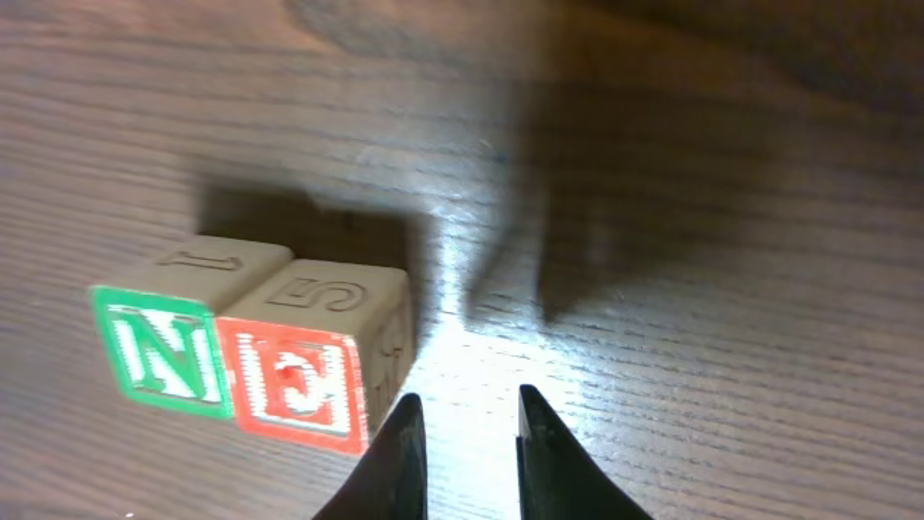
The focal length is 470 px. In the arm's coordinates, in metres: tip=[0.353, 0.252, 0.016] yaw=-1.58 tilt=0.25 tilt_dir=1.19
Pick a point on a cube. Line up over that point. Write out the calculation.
Cube: pixel (159, 304)
Going straight down, the gripper lands at: (480, 365)
Gap right in the picture ≈ -0.060 m
Gap up in the picture ≈ 0.024 m
Picture right, in the arm's axes = (cos(yaw), sin(yaw)) = (cos(-1.58), sin(-1.58)) = (-0.009, -1.000)
Picture up, in the arm's axes = (-sin(yaw), cos(yaw)) = (1.000, -0.009)
Move = gap right × picture right + gap up × picture up = -0.060 × (-0.009, -1.000) + 0.024 × (1.000, -0.009) = (0.025, 0.060) m
Target = tip + move = (0.353, 0.252) + (0.025, 0.060) = (0.378, 0.312) m
Length of the move = √(0.025² + 0.060²) = 0.065 m
Lined up already (within 0.02 m)? 0.065 ≥ 0.02, so no
